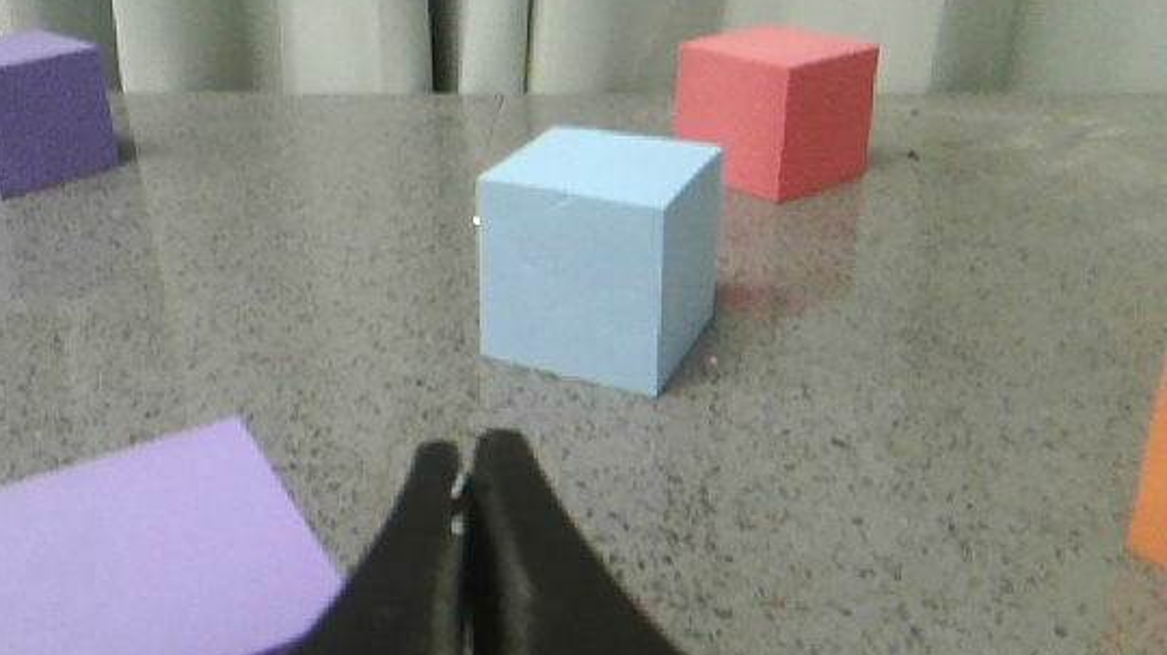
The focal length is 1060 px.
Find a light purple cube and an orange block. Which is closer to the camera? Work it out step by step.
Light purple cube: pixel (22, 104), depth ≈ 48.7 cm
Orange block: pixel (1150, 515), depth ≈ 24.5 cm
Depths: 24.5 < 48.7
Closer to the camera: orange block
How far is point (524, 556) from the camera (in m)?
0.087
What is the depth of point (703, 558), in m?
0.252
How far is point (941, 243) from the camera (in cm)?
41.4
